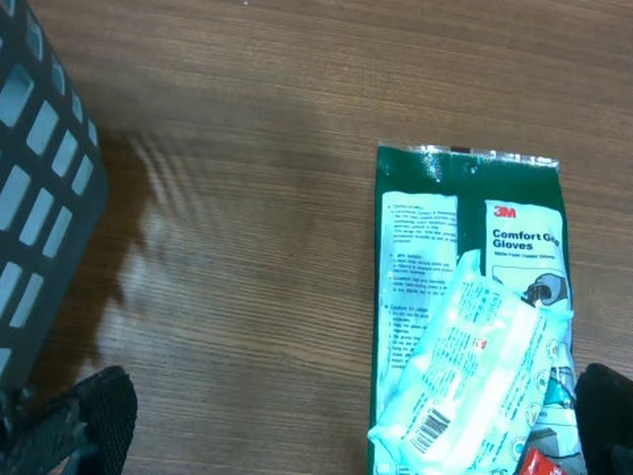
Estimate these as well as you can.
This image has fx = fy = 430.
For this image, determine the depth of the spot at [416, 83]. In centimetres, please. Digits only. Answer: 33.3
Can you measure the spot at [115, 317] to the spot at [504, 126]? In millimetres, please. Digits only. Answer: 305
